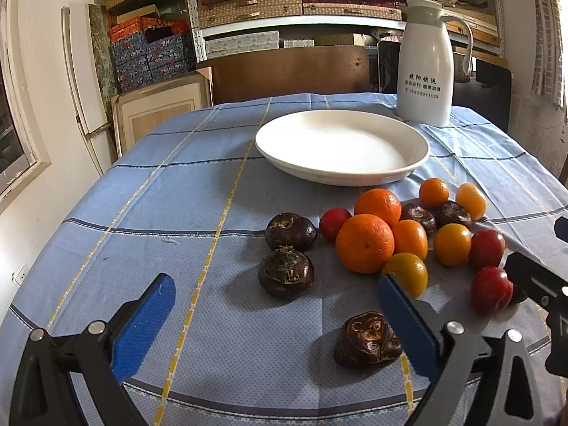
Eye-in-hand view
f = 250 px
To check whether a tray fits between them, you run a ruler from the chestnut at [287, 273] toward the jug. Which way in the picture does it point, right or left?
Answer: right
A laser rangefinder at the camera fires one pulse that strikes both the jug and the big orange at [364, 243]. Does the reflection off the jug come back earlier?
Answer: no
From the camera's view, the jug is on which side of the chestnut: right or left?
Answer: right
